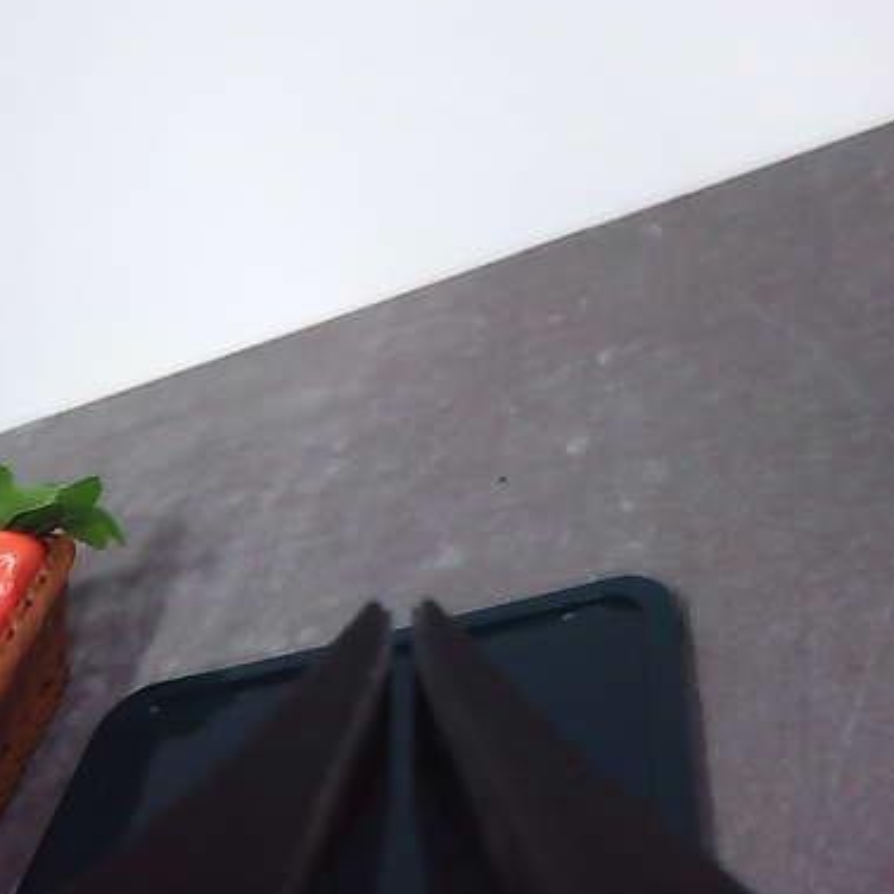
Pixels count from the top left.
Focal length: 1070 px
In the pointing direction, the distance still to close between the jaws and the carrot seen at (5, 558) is 13.6 inches.
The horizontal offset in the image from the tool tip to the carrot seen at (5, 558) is 7.4 inches to the left.
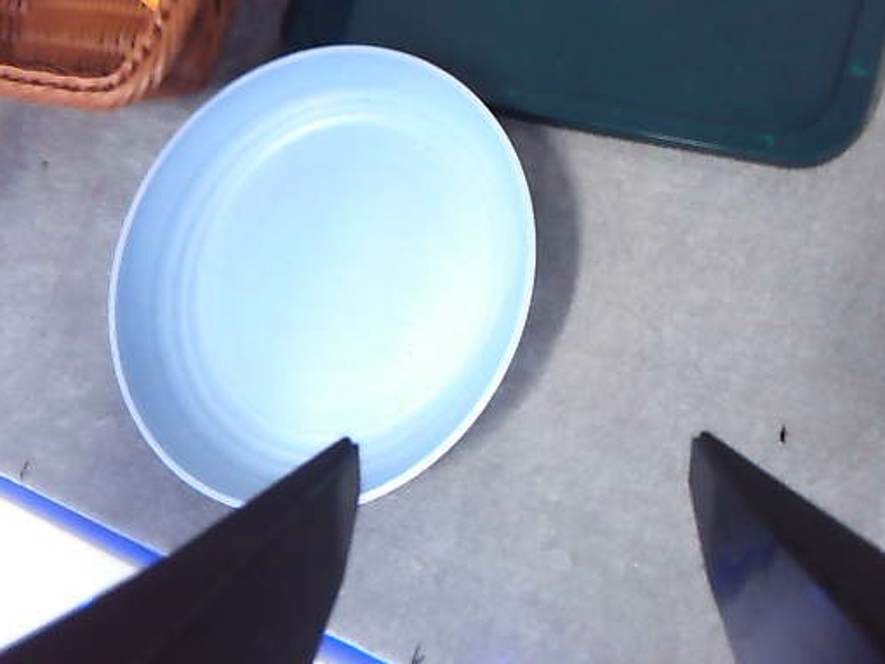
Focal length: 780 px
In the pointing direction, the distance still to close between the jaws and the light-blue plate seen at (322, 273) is 8.7 inches.
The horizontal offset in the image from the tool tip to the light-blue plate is 3.5 inches to the left.
